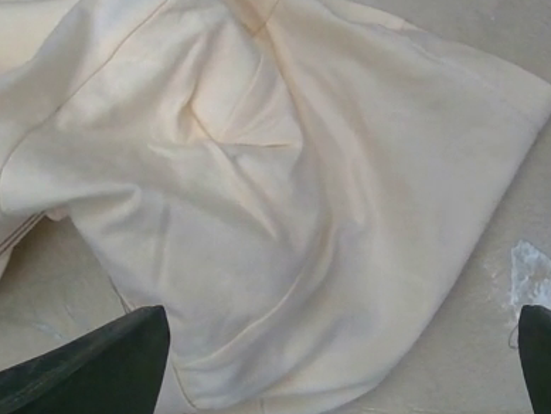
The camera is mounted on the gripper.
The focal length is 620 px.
Looking at this photo, what's the depth of pixel (414, 338) (centimetres)?
=> 23.8 centimetres.
Looking at this photo, what's the depth of pixel (444, 163) (centimetres)?
=> 23.1 centimetres.
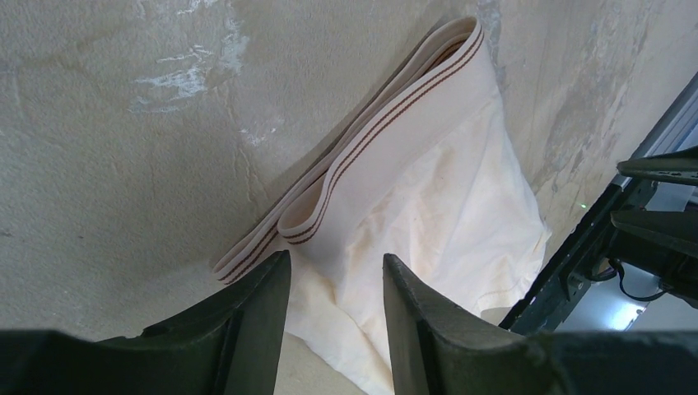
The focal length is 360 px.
Looking at this photo, what's the depth of pixel (147, 127) (centimetres)?
=> 11.8 centimetres.
Looking at this photo, what's the depth of pixel (258, 93) (centimetres)?
=> 13.5 centimetres.
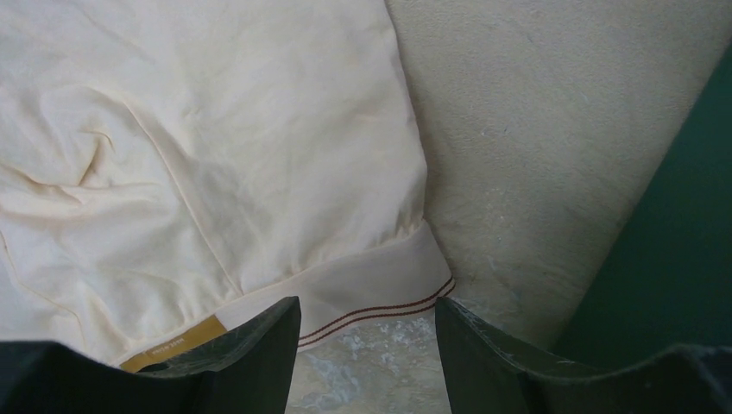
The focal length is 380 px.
Looking at this photo, what's the depth of pixel (368, 28) (centimetres)?
=> 14.6 centimetres.
Looking at this photo, what's the depth of pixel (582, 172) (centimetres)?
=> 14.9 centimetres.
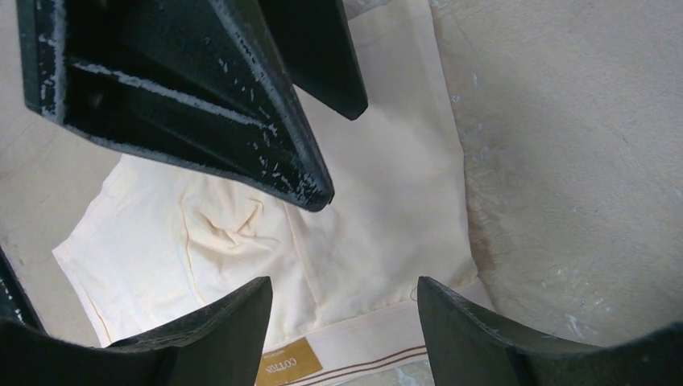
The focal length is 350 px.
Looking at this photo, what's the depth of pixel (585, 175) (centimetres)?
=> 16.7 centimetres.
Looking at this photo, what's the depth of pixel (64, 110) (centimetres)?
=> 9.2 centimetres.
